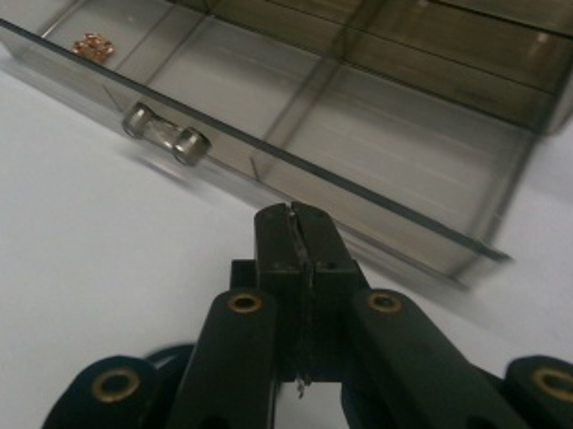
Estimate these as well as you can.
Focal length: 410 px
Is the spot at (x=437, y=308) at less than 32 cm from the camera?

yes

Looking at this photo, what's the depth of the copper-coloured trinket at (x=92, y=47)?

18.7 cm

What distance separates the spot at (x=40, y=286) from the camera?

13.9 cm

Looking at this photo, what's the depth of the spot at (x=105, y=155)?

16.1 cm

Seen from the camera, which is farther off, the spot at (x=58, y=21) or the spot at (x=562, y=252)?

the spot at (x=58, y=21)

